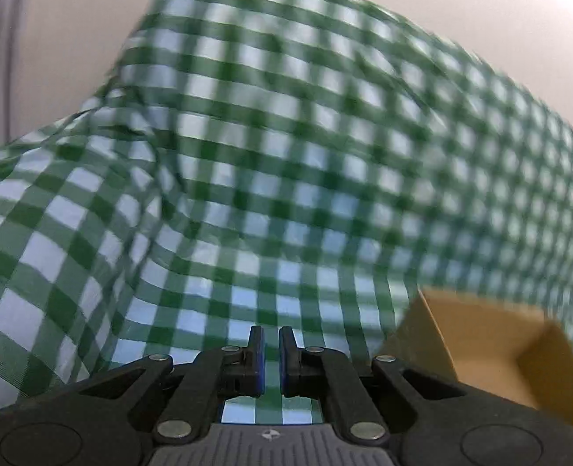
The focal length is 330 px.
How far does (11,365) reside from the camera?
5.39 inches

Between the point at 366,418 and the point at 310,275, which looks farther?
the point at 310,275

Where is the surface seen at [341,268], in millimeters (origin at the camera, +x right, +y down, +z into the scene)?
(87, 54, 508)

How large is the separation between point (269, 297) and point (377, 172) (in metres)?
0.242

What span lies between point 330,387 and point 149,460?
47 mm

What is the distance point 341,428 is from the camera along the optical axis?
0.195 ft

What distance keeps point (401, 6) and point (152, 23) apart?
1.517 ft

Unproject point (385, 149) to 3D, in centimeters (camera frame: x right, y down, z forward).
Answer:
(14.9, -12.7, 47.2)

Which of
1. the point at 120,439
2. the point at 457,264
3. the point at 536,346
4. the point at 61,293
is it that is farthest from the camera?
the point at 457,264

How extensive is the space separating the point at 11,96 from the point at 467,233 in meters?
1.043

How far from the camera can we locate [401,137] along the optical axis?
469mm

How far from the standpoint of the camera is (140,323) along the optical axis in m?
0.335

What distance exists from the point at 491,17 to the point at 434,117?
372mm

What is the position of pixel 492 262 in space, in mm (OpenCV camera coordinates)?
(399, 50, 546)

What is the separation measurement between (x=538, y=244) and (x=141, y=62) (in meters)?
0.794

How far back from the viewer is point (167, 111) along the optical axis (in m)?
0.410

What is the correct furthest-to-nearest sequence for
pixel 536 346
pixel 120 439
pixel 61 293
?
pixel 536 346, pixel 61 293, pixel 120 439

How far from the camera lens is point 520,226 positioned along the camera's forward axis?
535mm

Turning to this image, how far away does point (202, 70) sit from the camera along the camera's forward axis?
41.3 centimetres

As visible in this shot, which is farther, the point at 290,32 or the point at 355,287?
the point at 355,287

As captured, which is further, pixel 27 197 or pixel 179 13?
pixel 179 13

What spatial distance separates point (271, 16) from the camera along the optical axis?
16.04 inches

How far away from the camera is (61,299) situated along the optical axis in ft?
0.665
